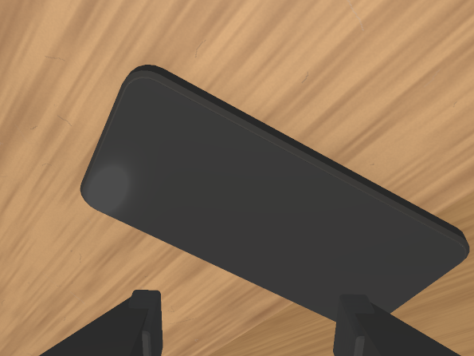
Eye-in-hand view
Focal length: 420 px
Need to align with the phone: what's my horizontal and vertical correction in metres? -> right: 0.006 metres, up: 0.016 metres
How far laterally do the gripper fingers have to travel to be aligned with the point at (x=102, y=306) in metres? -> left: 0.073 metres
Estimate the gripper-frame move that brings the fingertips to the point at (x=452, y=138). (Unit: metres) -> right: 0.069 metres, up: 0.042 metres, forward: 0.041 metres
Do I correct left or right to get aligned with the point at (x=328, y=288)? -> right
